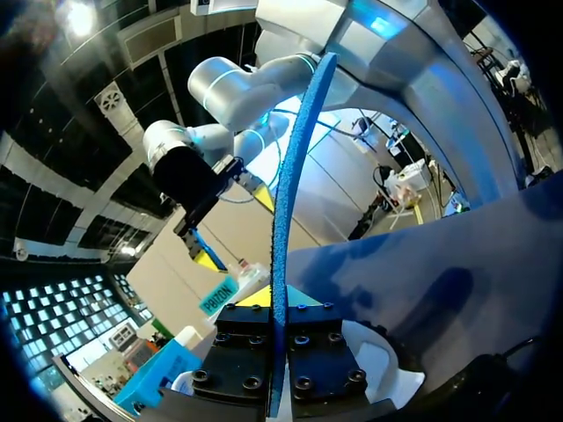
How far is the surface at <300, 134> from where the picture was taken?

0.08 m.

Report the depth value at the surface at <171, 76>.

2.67 m.

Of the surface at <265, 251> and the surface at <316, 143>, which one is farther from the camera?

The surface at <265, 251>.

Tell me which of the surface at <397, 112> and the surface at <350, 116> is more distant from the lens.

The surface at <350, 116>.

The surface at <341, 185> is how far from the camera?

2.41 m.

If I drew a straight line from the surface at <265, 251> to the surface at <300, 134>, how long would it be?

2.12 m.

